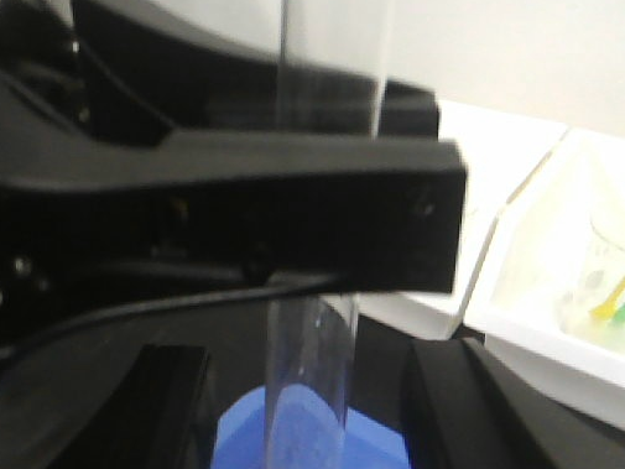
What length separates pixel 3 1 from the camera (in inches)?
4.12

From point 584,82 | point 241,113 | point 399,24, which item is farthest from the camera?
point 399,24

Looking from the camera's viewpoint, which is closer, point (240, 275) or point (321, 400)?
point (240, 275)

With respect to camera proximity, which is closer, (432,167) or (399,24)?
(432,167)

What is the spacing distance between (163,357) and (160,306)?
0.077ft

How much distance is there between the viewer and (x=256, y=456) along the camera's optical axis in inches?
14.58

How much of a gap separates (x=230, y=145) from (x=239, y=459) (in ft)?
1.034

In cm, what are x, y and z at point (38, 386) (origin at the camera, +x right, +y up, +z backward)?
(-20.0, -11.1, -44.7)

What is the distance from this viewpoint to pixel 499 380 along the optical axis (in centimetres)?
9.2

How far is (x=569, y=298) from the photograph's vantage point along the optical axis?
0.518 metres

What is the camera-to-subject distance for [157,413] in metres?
0.087

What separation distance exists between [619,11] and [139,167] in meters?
0.575

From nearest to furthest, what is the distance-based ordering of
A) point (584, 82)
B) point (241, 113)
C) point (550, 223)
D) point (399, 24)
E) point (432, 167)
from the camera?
1. point (432, 167)
2. point (241, 113)
3. point (550, 223)
4. point (584, 82)
5. point (399, 24)

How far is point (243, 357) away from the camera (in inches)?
18.67

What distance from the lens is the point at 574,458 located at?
0.236 ft

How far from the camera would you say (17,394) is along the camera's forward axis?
0.441 metres

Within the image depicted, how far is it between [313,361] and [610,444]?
50mm

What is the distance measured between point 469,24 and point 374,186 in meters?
0.590

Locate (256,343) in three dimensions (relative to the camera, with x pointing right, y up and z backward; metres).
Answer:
(-0.044, -0.088, -0.488)

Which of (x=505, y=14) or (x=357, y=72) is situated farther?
(x=505, y=14)

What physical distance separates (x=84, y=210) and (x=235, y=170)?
0.019 m

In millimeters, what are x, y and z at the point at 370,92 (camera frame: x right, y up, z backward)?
(9, 22, -93)

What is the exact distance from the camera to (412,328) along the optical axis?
0.451 meters
